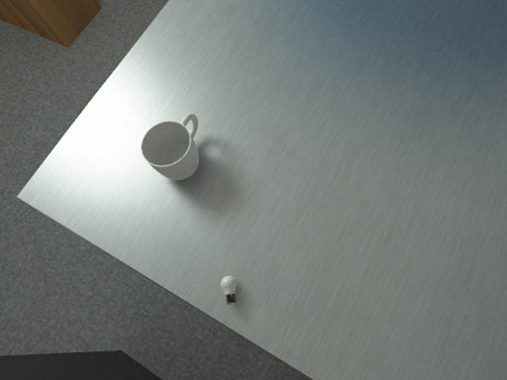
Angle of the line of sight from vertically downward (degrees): 23
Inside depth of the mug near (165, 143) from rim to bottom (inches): 2.5
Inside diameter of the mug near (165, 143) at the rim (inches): 3.0
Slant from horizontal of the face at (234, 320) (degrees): 0
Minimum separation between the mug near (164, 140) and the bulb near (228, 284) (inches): 6.9
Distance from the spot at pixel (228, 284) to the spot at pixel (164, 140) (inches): 10.4
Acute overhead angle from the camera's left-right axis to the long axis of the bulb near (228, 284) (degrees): 81
